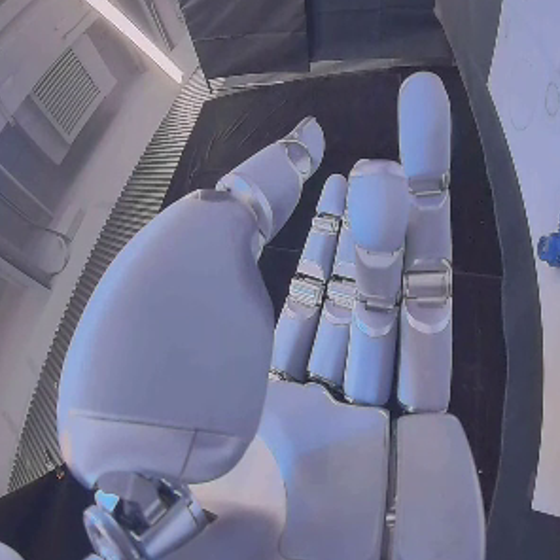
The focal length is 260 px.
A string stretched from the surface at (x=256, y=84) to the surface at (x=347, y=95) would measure 0.58 m.
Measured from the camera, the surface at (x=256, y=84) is 1.29 m away.
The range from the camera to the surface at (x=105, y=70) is 1.54 m.
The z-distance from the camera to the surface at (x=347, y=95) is 1.01 m.
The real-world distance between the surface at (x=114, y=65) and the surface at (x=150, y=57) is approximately 0.50 m.
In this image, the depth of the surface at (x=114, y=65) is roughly 1.61 m.
